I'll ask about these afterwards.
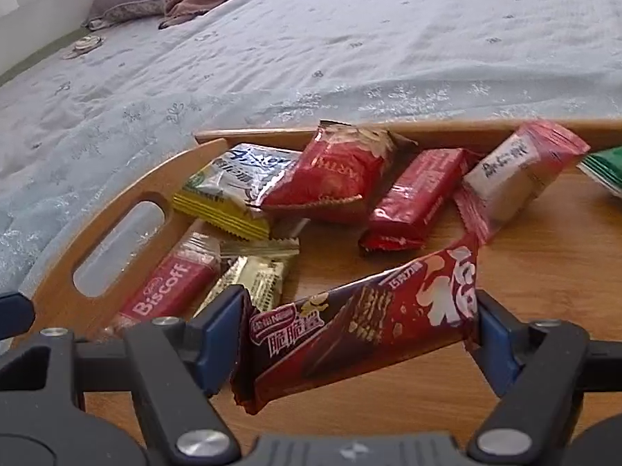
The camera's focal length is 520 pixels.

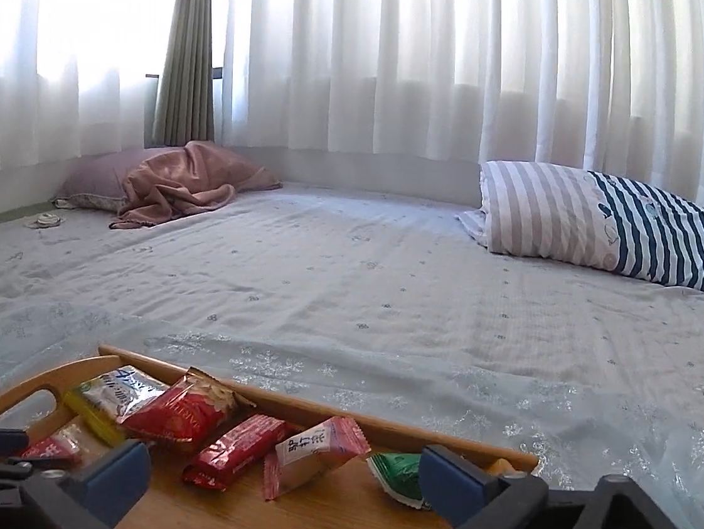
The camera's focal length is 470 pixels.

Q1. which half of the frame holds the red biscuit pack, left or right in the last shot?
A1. left

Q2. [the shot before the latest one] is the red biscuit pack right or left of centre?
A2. right

